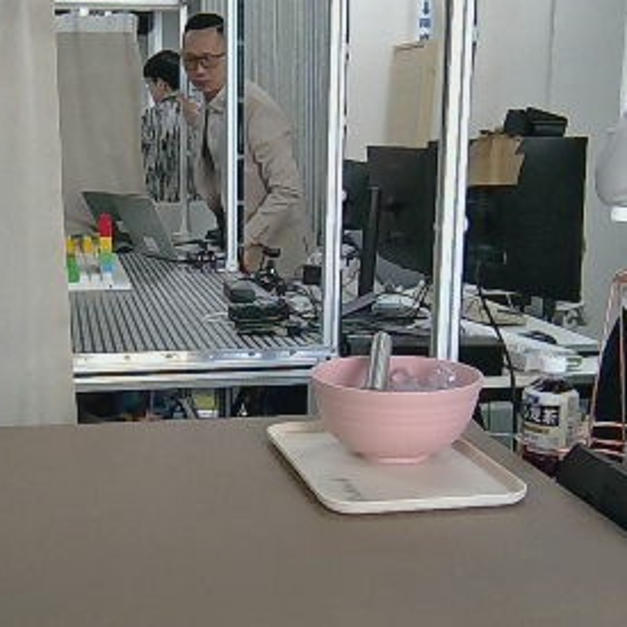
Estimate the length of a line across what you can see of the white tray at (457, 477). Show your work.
Actual span ≈ 26.0 cm
Edges: (291, 462), (526, 492)
Span in pixels = √((526 - 291)² + (492 - 462)²) = 237 px
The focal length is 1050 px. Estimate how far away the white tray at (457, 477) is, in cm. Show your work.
Distance = focal length × actual span / span in pixels = 1050 × 26.0 / 237 = 115.2 cm
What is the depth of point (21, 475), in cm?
118.5
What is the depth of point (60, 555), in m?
0.960
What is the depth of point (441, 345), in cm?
142.0
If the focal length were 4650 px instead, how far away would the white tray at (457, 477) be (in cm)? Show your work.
Distance = focal length × actual span / span in pixels = 4650 × 26.0 / 237 = 510.1 cm
